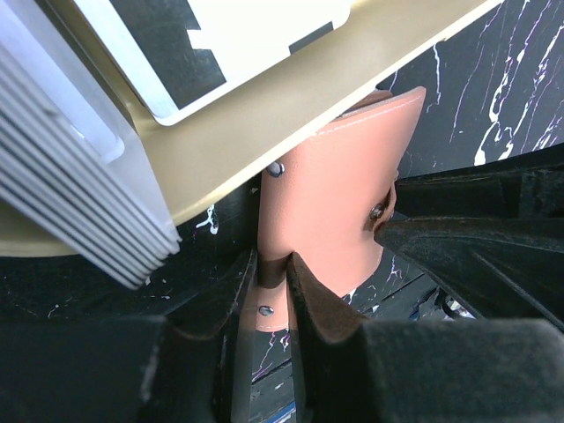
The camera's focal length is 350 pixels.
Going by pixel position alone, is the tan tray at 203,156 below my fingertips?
no
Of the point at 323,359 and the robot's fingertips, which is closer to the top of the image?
the robot's fingertips
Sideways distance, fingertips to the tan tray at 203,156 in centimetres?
1.3 to the left
